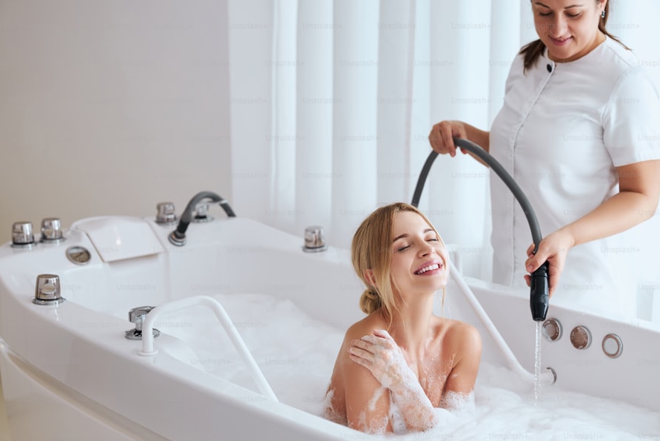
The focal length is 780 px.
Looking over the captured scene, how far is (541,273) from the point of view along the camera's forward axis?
1381mm

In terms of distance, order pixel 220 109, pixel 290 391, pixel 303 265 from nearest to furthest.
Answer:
1. pixel 290 391
2. pixel 303 265
3. pixel 220 109

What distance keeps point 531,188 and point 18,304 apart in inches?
42.5

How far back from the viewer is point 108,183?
9.96 ft

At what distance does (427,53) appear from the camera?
2216mm

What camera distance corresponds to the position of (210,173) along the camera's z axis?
9.35 ft

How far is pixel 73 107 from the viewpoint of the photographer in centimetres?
305

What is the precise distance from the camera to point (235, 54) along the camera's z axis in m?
2.73

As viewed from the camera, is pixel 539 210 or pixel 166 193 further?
pixel 166 193

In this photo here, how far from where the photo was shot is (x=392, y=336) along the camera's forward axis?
1.43m

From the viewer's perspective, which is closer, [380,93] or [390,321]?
[390,321]

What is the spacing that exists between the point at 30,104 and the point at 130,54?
1.61 feet

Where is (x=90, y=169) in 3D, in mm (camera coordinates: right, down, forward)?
(-937, -201, 3059)

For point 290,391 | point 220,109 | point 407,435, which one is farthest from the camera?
point 220,109

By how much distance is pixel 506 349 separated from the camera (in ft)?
5.12

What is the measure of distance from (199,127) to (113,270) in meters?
0.95

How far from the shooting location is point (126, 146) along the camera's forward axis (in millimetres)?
2987

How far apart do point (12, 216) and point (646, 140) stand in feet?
8.22

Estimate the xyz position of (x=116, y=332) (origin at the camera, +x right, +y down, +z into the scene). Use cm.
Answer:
(-38, 20, 138)

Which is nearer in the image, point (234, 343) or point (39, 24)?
point (234, 343)

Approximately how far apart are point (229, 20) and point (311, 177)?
0.62 m

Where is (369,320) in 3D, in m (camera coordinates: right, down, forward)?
(0.07, 0.18, 1.44)

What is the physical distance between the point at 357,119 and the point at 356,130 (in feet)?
0.12
